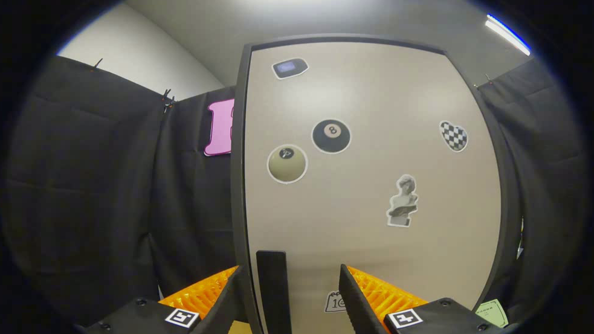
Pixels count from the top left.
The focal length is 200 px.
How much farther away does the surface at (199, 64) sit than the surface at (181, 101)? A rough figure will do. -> 100cm.
